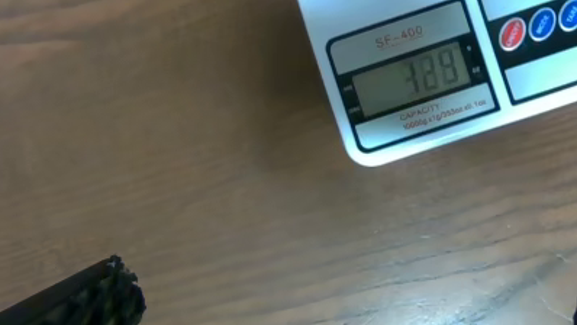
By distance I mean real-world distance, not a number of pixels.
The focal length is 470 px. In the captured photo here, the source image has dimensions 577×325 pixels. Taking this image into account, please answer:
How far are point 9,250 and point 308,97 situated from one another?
6.82 inches

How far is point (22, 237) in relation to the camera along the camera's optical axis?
268 mm

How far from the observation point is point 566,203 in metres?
0.208

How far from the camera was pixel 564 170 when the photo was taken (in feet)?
0.685

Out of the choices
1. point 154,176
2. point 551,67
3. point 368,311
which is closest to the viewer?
point 551,67

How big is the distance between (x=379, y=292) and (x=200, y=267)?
0.291 feet

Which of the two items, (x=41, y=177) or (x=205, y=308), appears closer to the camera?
(x=205, y=308)

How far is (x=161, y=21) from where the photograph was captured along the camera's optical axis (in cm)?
25.7

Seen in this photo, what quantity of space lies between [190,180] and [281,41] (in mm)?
85

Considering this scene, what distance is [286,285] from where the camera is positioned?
0.775 feet

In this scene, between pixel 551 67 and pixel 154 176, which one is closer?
pixel 551 67

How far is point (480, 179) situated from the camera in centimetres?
21.8

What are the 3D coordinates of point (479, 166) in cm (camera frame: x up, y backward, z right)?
(-0.2, -21.8, 9.2)

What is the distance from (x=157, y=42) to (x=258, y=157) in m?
0.082

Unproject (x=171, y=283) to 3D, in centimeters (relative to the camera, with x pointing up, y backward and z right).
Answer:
(-5.9, -24.9, -5.6)

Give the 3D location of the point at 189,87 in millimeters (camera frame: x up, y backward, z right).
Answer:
(39, -252, -50)

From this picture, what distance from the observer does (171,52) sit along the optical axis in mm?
255

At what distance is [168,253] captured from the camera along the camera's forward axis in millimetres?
250

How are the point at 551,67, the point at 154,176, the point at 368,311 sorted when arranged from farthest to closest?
the point at 154,176, the point at 368,311, the point at 551,67

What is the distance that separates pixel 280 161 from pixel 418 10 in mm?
99

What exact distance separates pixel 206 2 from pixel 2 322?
0.674ft

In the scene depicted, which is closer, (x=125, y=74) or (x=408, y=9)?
(x=408, y=9)

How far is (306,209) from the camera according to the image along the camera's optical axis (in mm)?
236
